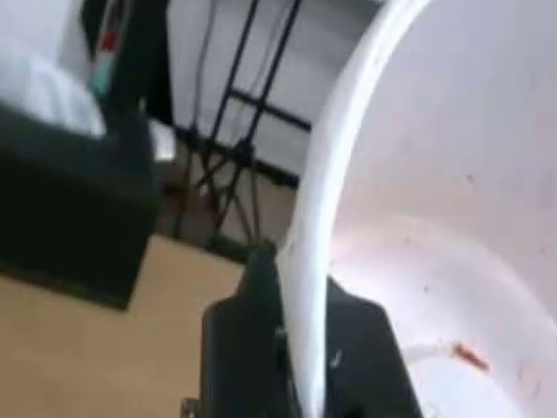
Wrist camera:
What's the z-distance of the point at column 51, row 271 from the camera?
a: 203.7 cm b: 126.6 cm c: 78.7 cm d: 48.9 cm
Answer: d
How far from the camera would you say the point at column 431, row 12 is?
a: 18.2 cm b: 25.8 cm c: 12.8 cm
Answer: a
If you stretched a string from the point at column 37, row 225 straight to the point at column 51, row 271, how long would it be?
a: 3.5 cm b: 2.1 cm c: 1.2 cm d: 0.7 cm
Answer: a
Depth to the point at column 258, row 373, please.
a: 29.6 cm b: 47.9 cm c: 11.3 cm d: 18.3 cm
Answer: c
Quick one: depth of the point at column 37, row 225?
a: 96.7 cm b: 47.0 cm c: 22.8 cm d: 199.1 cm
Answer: b
